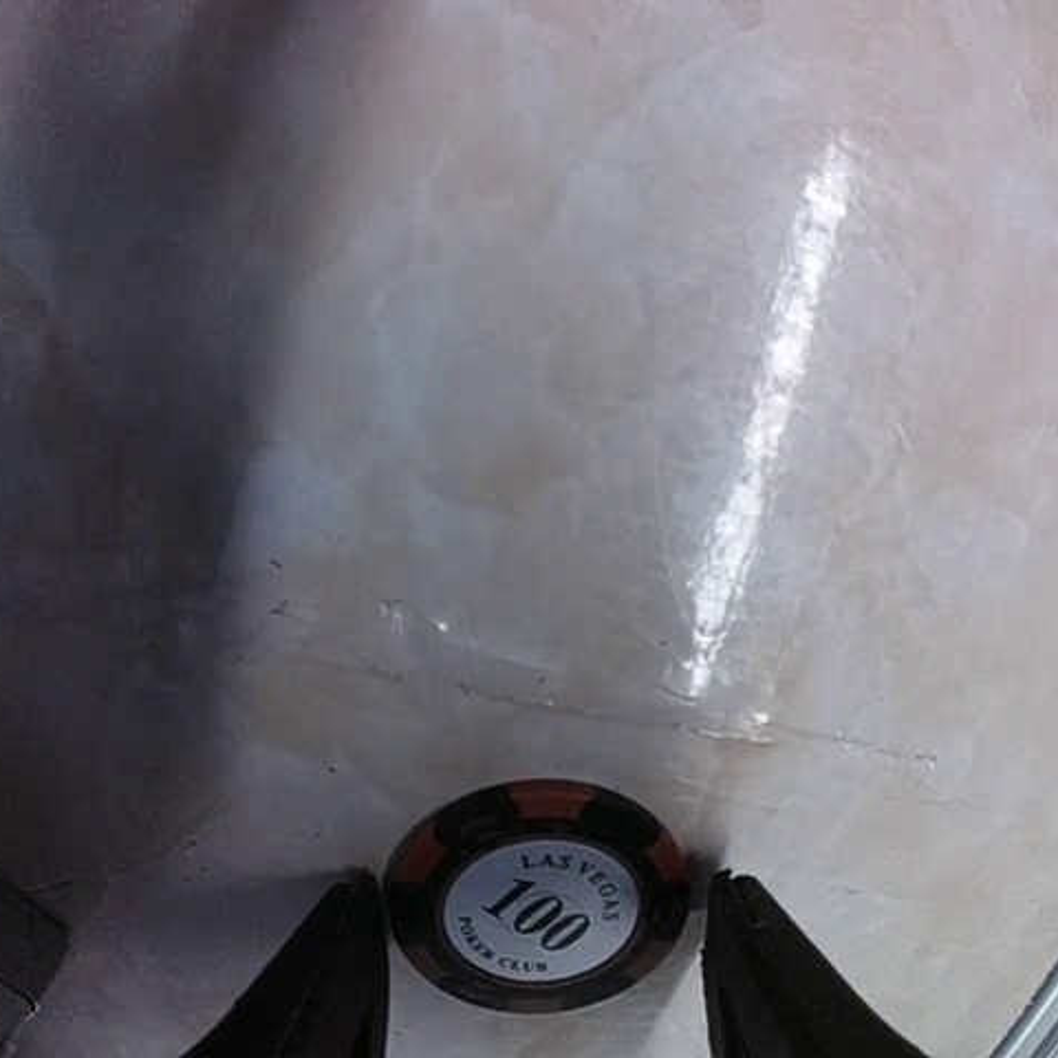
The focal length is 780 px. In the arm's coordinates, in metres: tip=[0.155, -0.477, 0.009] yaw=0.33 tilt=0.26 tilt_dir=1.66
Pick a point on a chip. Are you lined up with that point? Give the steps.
Chip: pixel (538, 891)
Going straight down, the gripper lands at: (543, 915)
Offset right in the image ~ -0.001 m
Offset up in the image ~ 0.004 m
Image right, in the arm's axes = (cos(yaw), sin(yaw)) = (cos(0.33), sin(0.33)) = (0.946, 0.324)
Image up, in the arm's axes = (-sin(yaw), cos(yaw)) = (-0.324, 0.946)
Move = offset right * image right + offset up * image up = -0.001 * (0.946, 0.324) + 0.004 * (-0.324, 0.946) = (-0.002, 0.003) m
New position = tip + move = (0.155, -0.477) + (-0.002, 0.003) = (0.153, -0.474) m
Distance to move = sqrt((-0.002)**2 + 0.003**2) = 0.004 m
Lined up (within 0.02 m)? 0.004 < 0.02, so yes
